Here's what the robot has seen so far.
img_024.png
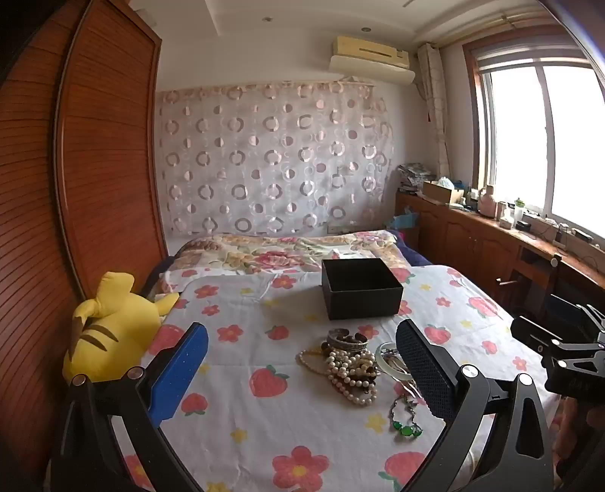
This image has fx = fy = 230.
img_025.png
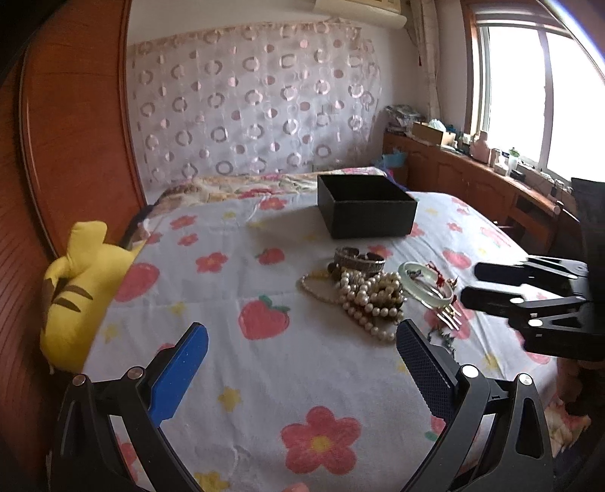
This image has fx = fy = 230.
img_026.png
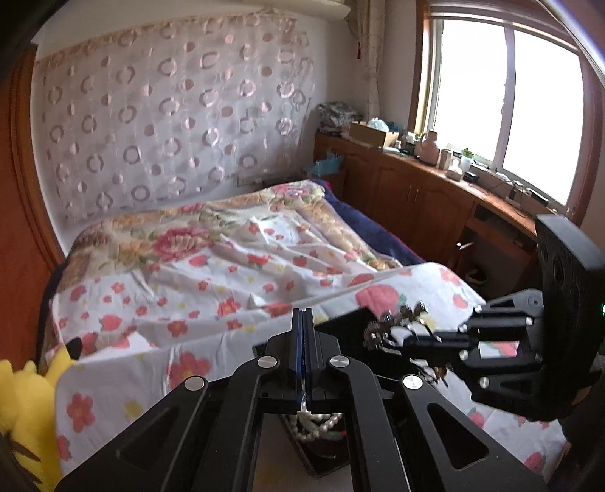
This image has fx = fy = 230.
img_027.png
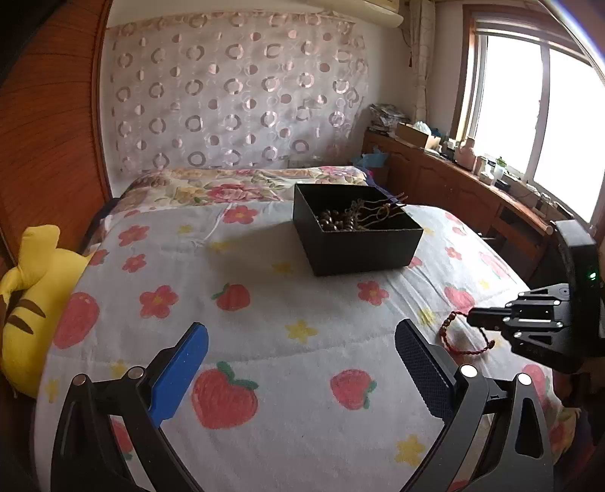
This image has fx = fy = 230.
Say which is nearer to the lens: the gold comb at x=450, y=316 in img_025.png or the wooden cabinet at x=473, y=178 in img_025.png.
Pretty sure it's the gold comb.
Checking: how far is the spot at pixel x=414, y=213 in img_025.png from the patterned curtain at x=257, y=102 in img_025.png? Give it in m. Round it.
About 1.94 m.
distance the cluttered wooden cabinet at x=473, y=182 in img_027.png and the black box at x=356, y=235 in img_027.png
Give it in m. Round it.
Just about 1.39 m.
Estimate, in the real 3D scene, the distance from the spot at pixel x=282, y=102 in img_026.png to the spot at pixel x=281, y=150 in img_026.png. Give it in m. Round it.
Looks like 0.43 m.
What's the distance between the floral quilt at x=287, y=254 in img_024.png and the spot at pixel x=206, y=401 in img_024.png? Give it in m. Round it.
About 1.14 m, straight-line.
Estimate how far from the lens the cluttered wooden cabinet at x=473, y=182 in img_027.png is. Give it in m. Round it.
The cluttered wooden cabinet at x=473, y=182 in img_027.png sits about 1.09 m away.
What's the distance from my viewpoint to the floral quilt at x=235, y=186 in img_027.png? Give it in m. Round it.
Maybe 1.11 m.
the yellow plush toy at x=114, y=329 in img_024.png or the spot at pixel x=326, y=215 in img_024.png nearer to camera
The yellow plush toy at x=114, y=329 in img_024.png, by the look of it.
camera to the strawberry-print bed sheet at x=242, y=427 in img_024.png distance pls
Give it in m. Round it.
Approximately 0.20 m.
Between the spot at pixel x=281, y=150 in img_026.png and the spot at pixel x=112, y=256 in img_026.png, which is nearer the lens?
The closer one is the spot at pixel x=112, y=256 in img_026.png.
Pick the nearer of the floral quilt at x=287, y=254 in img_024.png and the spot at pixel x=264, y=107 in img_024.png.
The floral quilt at x=287, y=254 in img_024.png, I think.
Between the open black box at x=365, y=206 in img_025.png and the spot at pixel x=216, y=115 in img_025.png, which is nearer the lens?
The open black box at x=365, y=206 in img_025.png is nearer the lens.
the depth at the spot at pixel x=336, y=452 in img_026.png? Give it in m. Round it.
Maybe 0.15 m.
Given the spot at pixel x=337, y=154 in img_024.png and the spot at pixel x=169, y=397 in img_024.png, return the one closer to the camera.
I'd say the spot at pixel x=169, y=397 in img_024.png.
